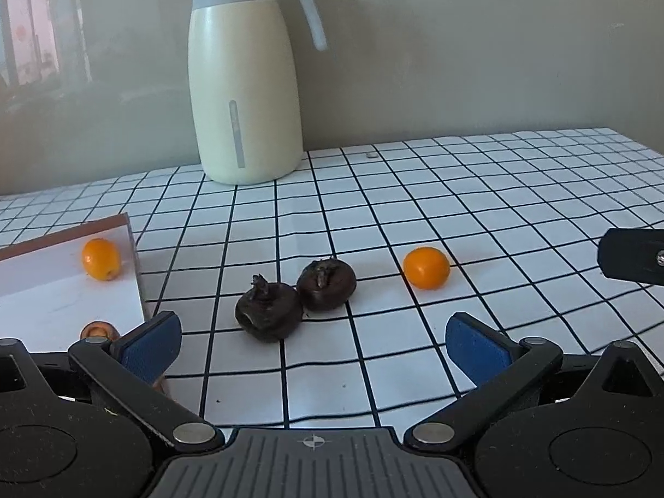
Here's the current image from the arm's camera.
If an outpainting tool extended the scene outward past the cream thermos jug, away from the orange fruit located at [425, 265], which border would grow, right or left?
left

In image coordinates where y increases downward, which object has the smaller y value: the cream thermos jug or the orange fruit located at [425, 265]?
the cream thermos jug

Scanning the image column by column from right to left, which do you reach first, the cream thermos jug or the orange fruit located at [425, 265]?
the orange fruit

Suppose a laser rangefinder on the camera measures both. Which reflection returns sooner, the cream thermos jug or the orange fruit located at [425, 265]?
the orange fruit

